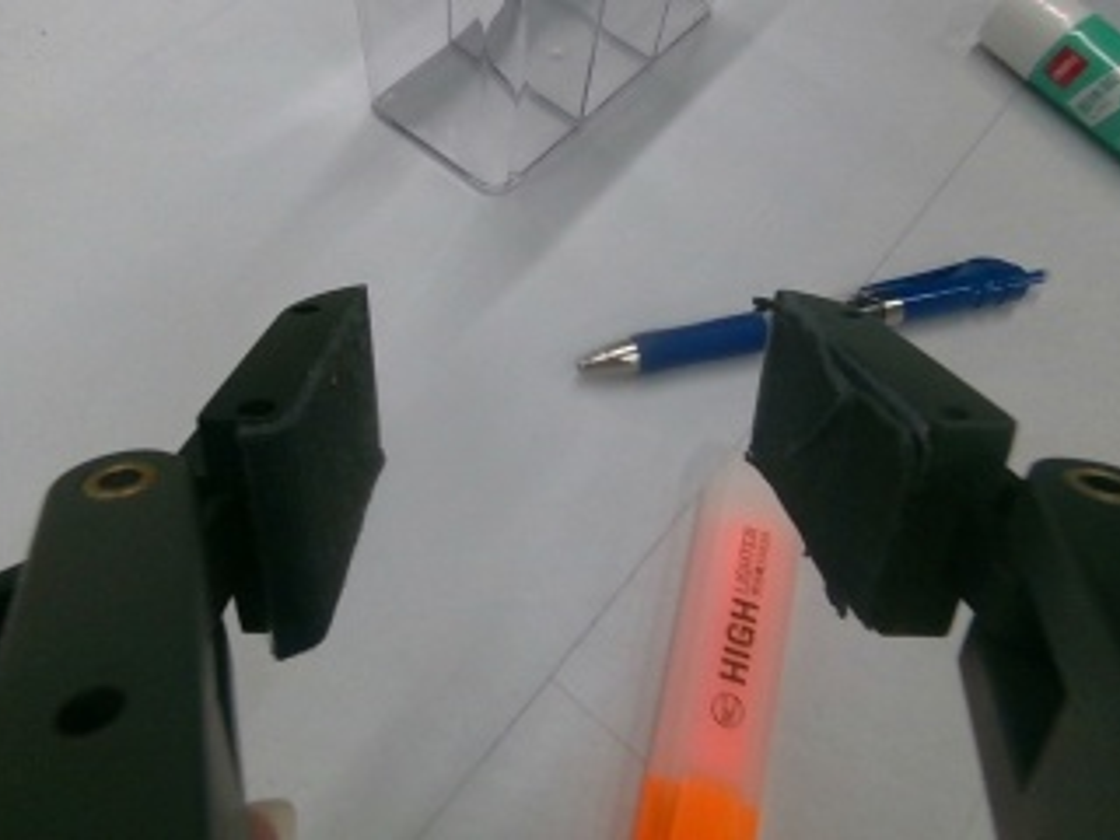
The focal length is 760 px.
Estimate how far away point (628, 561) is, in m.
0.192
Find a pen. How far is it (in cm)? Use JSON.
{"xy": [985, 281], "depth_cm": 22.4}
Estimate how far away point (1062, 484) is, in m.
0.073
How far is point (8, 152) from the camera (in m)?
0.237
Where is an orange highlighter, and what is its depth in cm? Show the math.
Position in the image: (715, 715)
Edge pixels: (673, 646), (783, 668)
Apparent size = sqrt((783 - 673)^2 + (668 - 646)^2) = 112 px
Actual size ≈ 2.5 cm
Distance from the camera = focal length * actual size / apparent size = 760 * 2.5 / 112 = 17.0 cm
